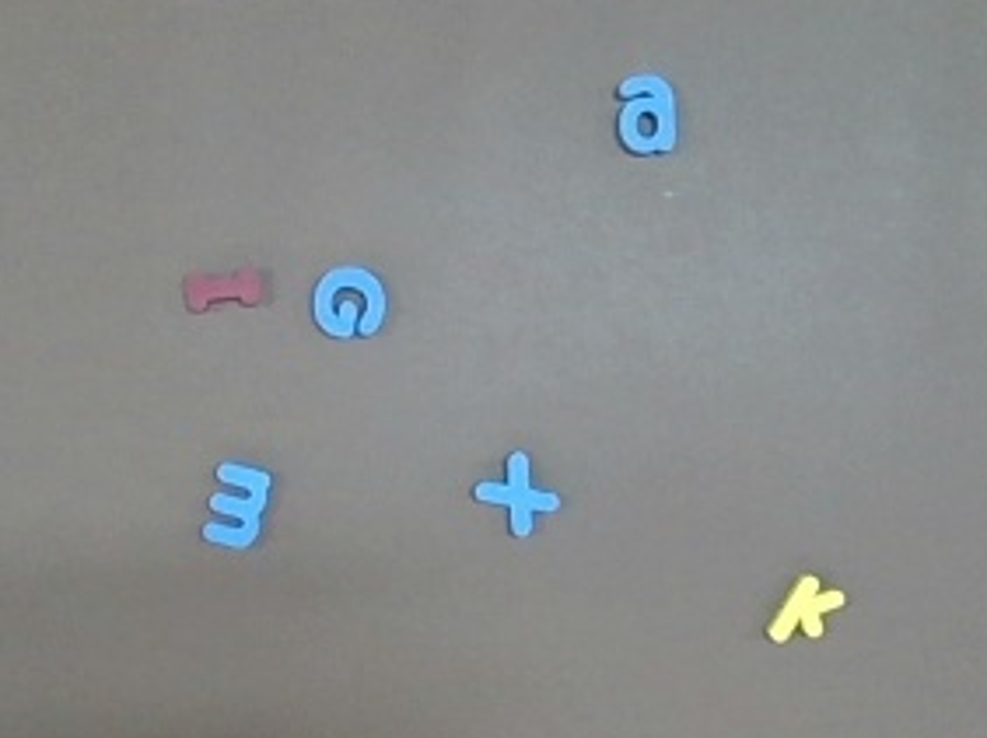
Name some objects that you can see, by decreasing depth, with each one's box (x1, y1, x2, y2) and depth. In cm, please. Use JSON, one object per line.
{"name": "blue plus sign", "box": [472, 451, 560, 539], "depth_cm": 61.3}
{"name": "blue letter a", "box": [620, 73, 679, 157], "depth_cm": 59.5}

